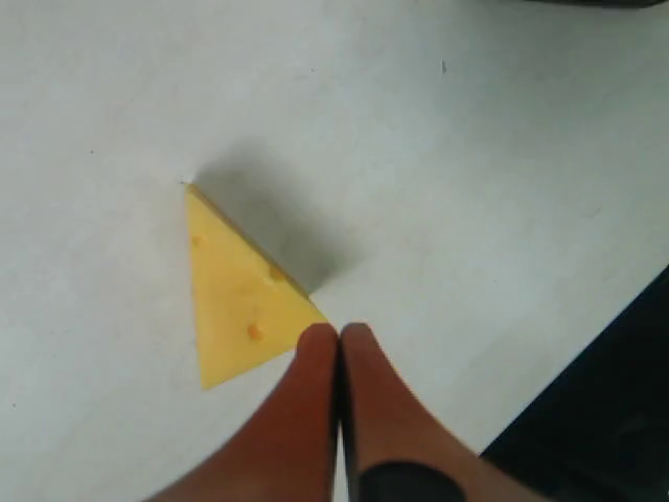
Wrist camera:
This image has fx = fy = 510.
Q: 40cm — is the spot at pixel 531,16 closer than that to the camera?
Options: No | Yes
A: Yes
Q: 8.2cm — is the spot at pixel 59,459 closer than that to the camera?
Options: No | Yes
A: No
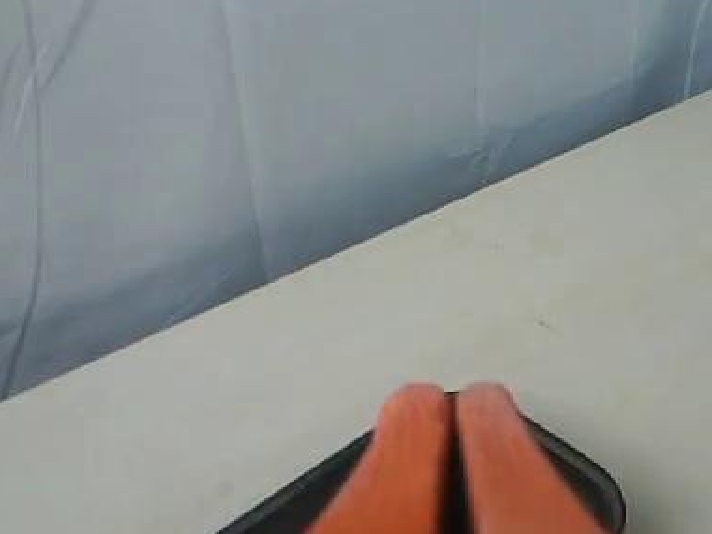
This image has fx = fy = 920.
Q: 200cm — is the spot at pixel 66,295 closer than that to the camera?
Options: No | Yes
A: Yes
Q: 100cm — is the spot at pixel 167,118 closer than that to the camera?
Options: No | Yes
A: Yes
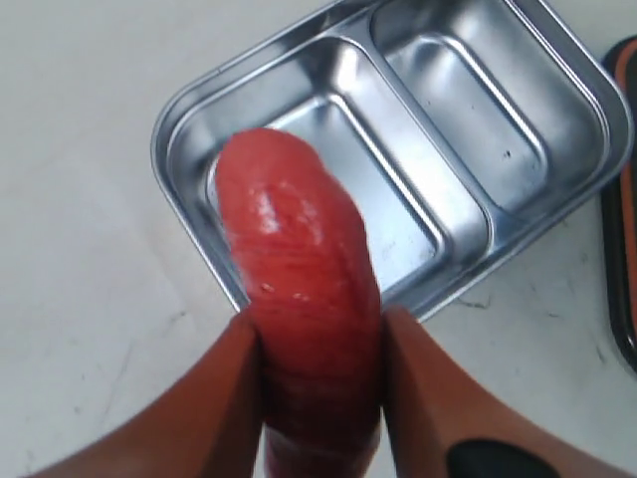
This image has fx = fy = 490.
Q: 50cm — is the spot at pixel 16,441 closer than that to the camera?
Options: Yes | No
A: Yes
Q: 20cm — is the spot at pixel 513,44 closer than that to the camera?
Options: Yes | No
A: No
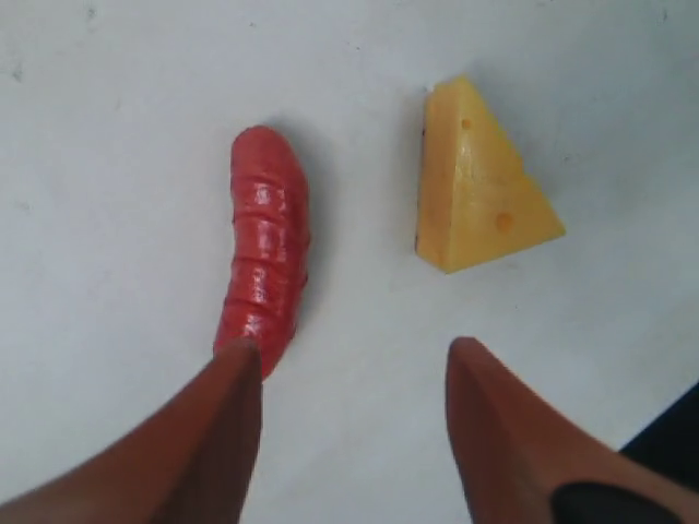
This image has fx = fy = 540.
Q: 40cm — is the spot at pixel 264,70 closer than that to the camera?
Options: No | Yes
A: Yes
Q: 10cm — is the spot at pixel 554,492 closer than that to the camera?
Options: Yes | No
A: Yes
